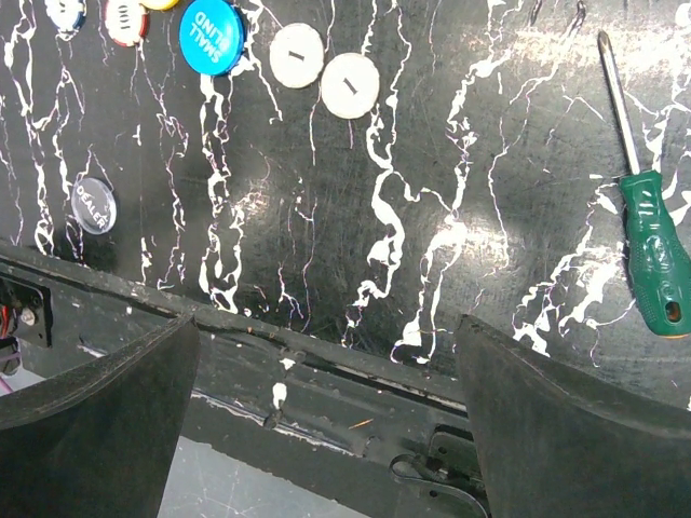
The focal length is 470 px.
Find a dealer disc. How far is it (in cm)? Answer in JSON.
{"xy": [93, 203], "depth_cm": 41.6}
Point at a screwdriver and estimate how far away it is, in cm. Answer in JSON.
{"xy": [659, 254], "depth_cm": 23.4}
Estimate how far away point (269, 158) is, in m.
0.336
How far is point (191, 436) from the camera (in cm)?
44.7
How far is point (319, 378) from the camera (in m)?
0.373
